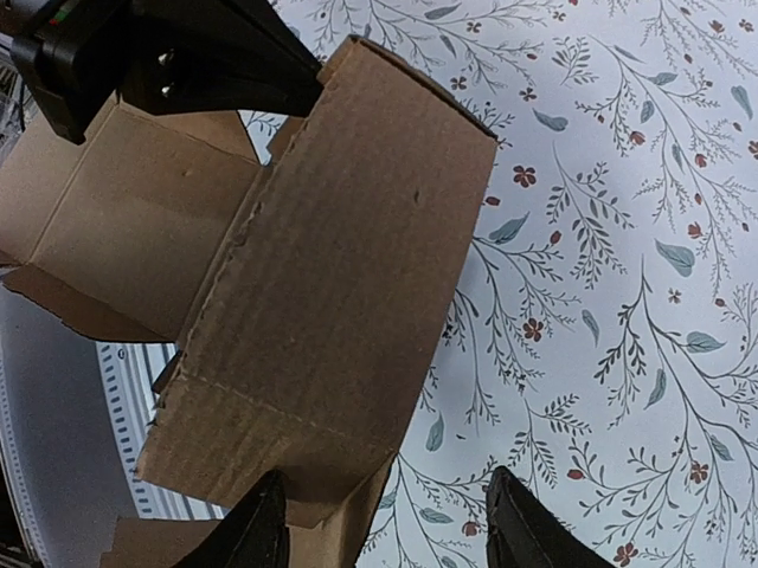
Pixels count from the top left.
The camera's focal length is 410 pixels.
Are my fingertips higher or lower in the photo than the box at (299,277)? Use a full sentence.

In the photo, the fingertips appear lower than the box at (299,277).

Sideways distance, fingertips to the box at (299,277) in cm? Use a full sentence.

To be in line with the box at (299,277), the fingertips should slide 1.9 cm to the left.

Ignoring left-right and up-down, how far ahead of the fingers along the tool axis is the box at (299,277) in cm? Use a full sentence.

The fingertips would draw level with the box at (299,277) after a forward move of 1.8 cm.

